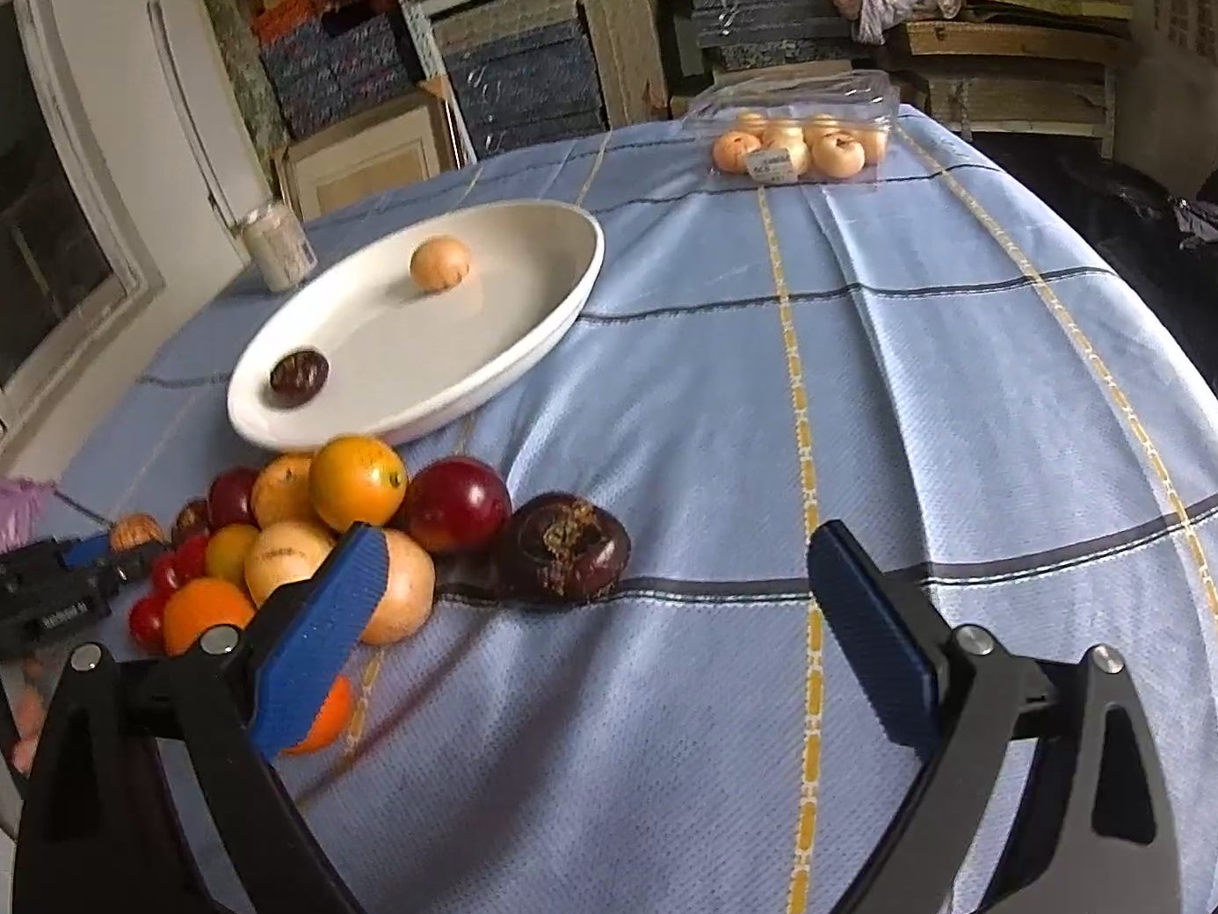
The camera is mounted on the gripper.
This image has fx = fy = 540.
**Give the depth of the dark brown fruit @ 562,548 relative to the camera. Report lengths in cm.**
approx. 16.9 centimeters

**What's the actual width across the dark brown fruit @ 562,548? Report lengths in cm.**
approx. 4.4 centimeters

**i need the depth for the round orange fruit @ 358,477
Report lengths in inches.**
approx. 6.8 inches

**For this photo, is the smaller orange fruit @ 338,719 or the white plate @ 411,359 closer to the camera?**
the smaller orange fruit

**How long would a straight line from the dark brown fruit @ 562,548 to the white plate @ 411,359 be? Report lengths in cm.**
approx. 18.2 centimeters

